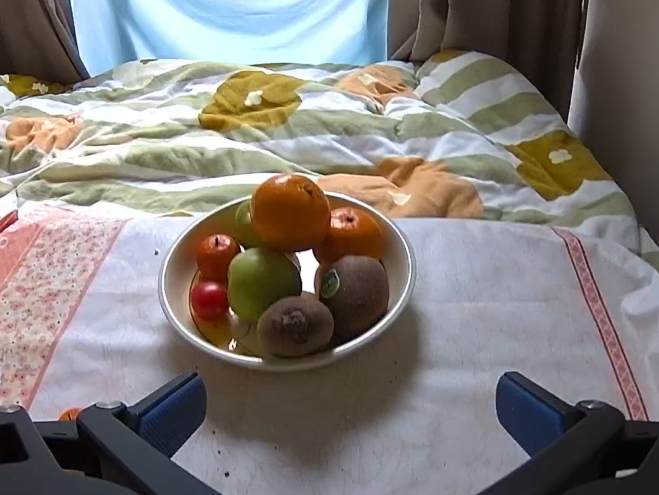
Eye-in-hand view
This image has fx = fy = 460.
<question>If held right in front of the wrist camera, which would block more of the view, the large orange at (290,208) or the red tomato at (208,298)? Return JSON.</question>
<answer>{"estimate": "the large orange"}</answer>
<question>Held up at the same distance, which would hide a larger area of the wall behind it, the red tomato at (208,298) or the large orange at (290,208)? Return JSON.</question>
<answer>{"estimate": "the large orange"}</answer>
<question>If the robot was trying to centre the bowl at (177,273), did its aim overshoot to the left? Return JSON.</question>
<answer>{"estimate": "no"}</answer>
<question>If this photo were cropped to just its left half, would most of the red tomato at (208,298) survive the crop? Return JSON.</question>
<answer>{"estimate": "yes"}</answer>
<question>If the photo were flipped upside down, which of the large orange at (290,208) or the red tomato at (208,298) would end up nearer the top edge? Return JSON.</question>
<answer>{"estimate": "the red tomato"}</answer>
